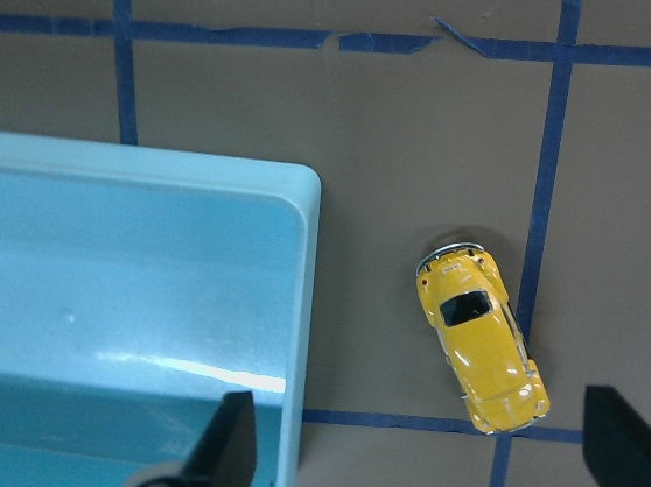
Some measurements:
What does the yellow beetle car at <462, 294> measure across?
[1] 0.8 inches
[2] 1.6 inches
[2]

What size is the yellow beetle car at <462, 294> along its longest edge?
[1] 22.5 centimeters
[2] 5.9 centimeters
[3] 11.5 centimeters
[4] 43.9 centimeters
[3]

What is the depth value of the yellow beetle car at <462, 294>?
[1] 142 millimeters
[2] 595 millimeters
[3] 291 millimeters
[3]

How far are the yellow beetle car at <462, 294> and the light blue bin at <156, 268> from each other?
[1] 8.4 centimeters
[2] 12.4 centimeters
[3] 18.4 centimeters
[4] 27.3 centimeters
[3]

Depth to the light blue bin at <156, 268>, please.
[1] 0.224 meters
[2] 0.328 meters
[2]

